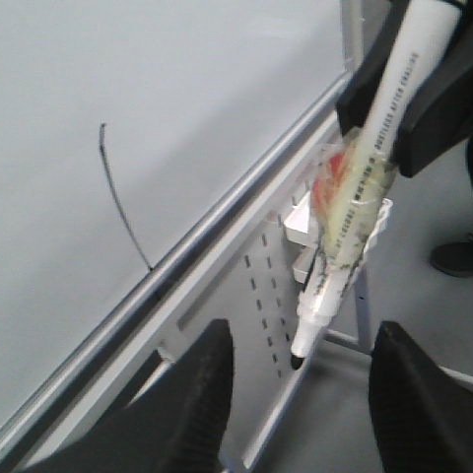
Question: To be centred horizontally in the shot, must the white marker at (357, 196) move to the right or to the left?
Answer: left

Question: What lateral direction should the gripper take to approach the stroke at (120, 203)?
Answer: left

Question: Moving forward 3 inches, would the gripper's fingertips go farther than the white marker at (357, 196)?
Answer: Yep.

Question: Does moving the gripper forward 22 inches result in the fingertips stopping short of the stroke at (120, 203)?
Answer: Nope.

